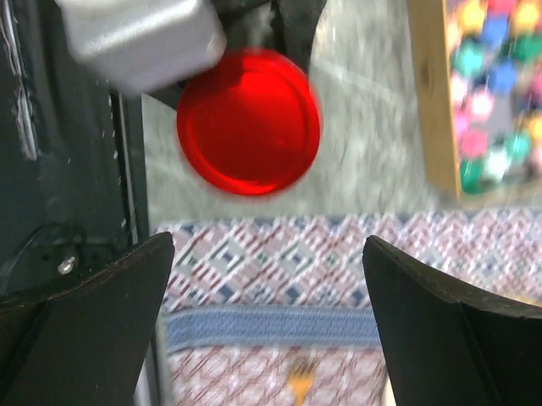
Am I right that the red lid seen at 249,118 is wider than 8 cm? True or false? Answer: False
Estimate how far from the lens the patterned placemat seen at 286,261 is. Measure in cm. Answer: Somewhere near 30.1 cm.
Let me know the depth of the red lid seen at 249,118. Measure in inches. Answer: 5.5 in.
